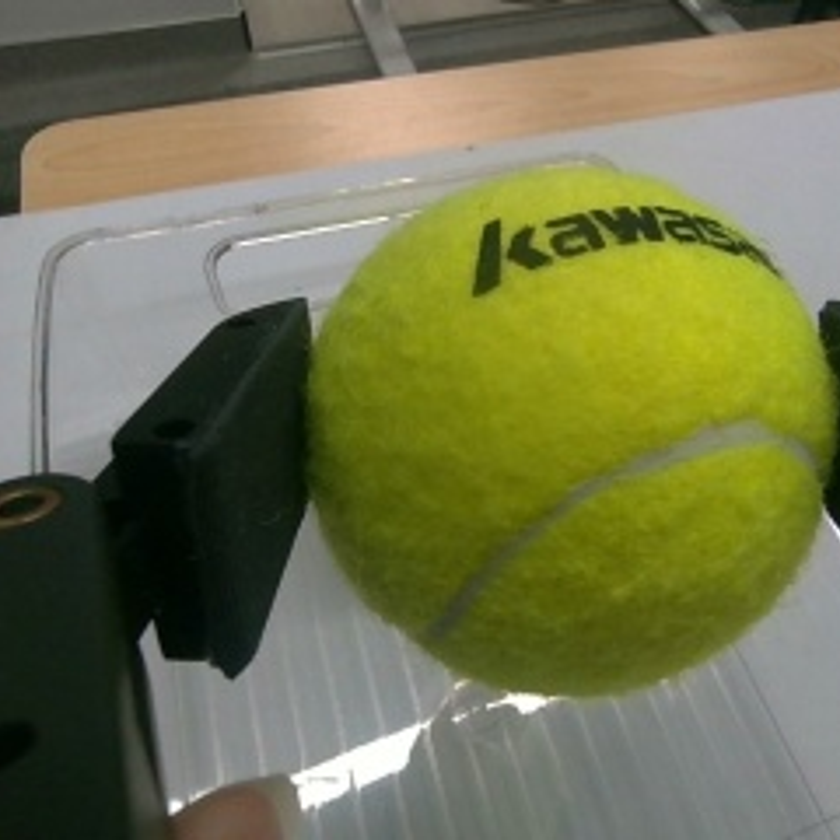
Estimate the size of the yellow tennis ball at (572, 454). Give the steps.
Physical size ≈ 5.5 cm
Edge pixels: (572, 166), (572, 694)
Size in the image = 694 - 166 = 528 px
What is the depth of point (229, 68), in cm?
158.5
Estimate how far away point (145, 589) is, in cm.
7.5
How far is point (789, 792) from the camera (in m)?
0.196
